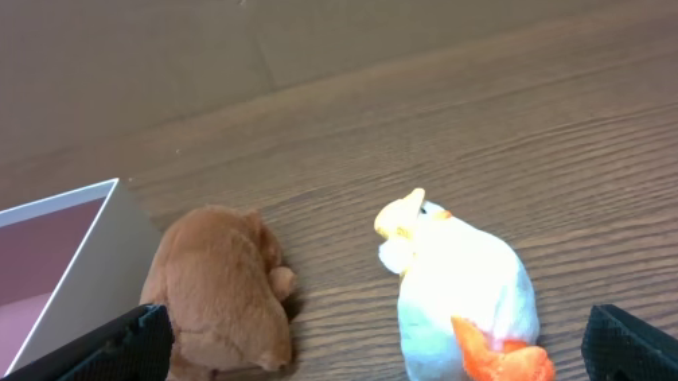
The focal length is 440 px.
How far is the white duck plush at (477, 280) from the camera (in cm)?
21.5
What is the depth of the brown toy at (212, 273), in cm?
26.5
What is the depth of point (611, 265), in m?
0.28
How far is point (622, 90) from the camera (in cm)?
42.1
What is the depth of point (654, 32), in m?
0.49
